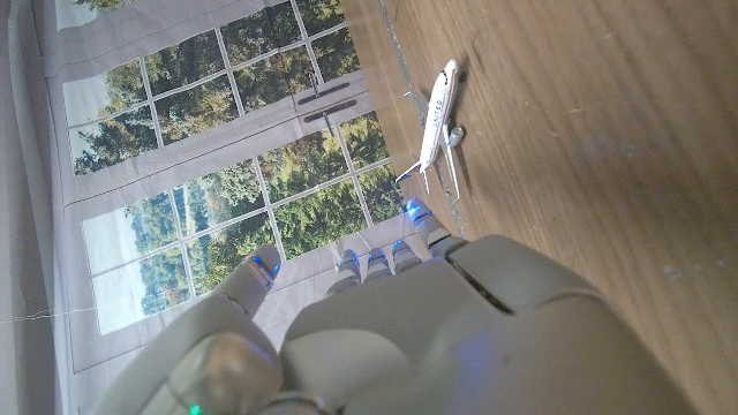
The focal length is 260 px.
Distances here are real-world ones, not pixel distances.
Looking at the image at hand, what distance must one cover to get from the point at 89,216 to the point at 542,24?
0.807 meters

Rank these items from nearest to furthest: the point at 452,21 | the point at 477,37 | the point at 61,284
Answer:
the point at 477,37, the point at 452,21, the point at 61,284

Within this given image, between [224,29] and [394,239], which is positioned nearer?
[394,239]

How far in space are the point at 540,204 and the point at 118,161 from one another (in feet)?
2.585

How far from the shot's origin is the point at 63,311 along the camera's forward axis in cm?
52.0

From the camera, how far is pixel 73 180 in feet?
1.873

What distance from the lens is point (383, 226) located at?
21.57 inches

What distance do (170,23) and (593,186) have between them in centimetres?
88.0

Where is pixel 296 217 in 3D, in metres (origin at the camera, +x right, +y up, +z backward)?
(-0.142, -0.008, -0.551)

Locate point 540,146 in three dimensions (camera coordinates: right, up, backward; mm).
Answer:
(96, 33, -140)

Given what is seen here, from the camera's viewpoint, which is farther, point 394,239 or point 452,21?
point 394,239

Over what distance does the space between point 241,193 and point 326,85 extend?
0.294 m

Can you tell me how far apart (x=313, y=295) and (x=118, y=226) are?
443 mm

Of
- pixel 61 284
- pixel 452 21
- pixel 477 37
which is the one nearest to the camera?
pixel 477 37

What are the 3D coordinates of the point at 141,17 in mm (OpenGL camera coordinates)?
(-550, 445, -640)

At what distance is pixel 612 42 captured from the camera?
9.3 cm

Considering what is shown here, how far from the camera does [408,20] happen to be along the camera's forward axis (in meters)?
0.258

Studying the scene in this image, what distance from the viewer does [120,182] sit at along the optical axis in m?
0.570

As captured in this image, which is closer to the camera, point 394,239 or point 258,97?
point 394,239

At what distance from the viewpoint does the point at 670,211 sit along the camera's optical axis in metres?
0.091

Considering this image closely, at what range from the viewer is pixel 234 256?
21.18 inches

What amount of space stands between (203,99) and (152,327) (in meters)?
0.464

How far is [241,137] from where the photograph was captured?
0.580 meters
